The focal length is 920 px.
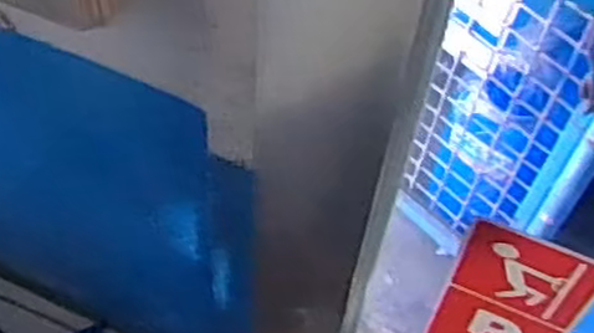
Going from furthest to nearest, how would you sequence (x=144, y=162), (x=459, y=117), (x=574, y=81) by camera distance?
(x=459, y=117), (x=574, y=81), (x=144, y=162)

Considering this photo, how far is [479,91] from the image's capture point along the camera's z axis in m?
1.44

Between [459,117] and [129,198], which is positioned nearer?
[129,198]

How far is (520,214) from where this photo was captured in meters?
1.49

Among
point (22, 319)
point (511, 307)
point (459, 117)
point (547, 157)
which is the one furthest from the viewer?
point (459, 117)

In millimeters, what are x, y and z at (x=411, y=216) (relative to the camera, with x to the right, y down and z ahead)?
(214, 94, 1747)

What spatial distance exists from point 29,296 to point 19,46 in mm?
359

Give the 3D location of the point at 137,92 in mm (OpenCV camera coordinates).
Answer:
(-76, -35, 439)

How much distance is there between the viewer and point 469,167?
1.56 metres

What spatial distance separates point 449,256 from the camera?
5.599 feet

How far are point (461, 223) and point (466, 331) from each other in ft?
4.17

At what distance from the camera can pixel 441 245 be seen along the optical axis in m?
1.73

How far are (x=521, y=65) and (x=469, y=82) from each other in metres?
0.13

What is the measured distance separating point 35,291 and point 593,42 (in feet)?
2.44

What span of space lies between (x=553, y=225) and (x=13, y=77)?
109.1 centimetres

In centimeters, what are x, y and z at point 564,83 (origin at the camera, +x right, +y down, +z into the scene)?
(35.8, -11.1, 126.3)

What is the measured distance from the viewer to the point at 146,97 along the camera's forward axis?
0.44 m

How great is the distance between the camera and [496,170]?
1.50 m

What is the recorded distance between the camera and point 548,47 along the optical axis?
49.47 inches

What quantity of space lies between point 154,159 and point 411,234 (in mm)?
1299

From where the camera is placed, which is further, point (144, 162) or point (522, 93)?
point (522, 93)

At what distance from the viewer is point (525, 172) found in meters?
1.43

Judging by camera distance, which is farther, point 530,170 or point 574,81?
point 530,170
